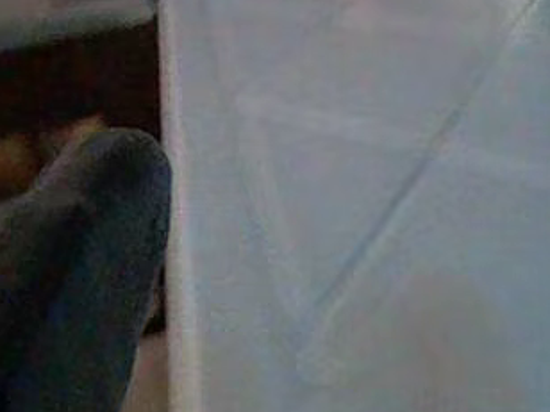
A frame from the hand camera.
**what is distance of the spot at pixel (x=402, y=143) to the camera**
27.1 centimeters

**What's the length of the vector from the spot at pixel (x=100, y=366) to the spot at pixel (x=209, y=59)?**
30.9 centimeters

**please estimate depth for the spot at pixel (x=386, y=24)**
37.5 centimeters

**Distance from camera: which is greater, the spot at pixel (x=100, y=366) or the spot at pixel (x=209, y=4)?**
the spot at pixel (x=209, y=4)

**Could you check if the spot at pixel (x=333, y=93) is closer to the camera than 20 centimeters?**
no

